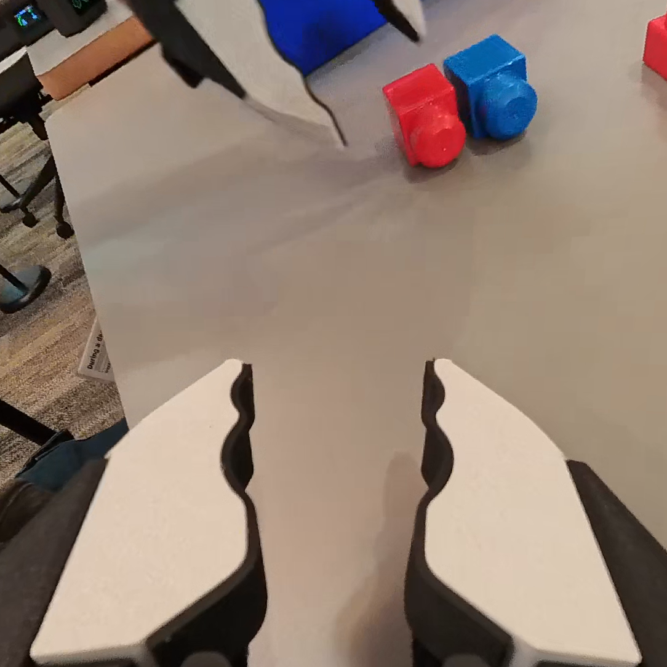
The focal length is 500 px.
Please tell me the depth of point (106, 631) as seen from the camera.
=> 2.3 inches.
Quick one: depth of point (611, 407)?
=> 6.5 inches.
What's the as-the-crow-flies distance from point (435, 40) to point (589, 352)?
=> 12.0 inches.
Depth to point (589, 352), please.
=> 7.2 inches.
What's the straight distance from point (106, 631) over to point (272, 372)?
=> 7.0 inches.
